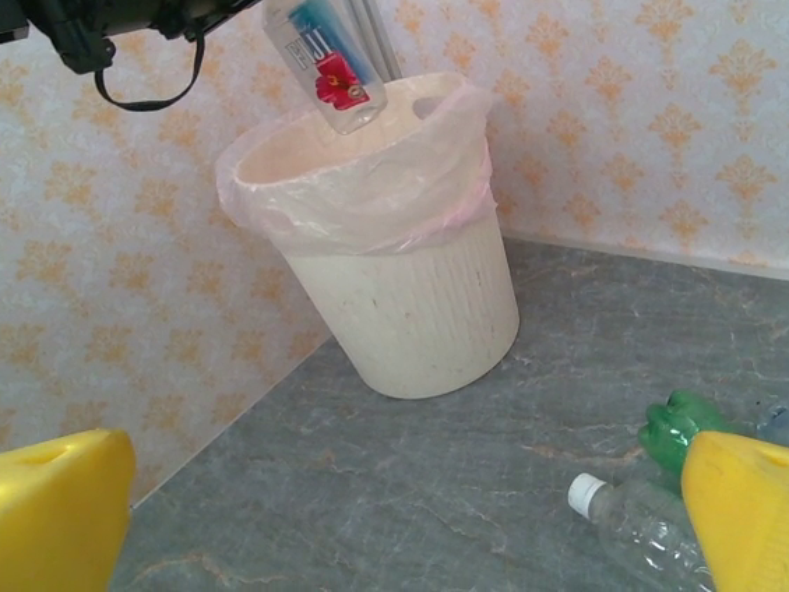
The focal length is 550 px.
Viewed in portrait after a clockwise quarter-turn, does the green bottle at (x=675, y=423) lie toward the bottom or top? bottom
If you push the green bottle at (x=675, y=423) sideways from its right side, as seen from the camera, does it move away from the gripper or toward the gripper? toward the gripper
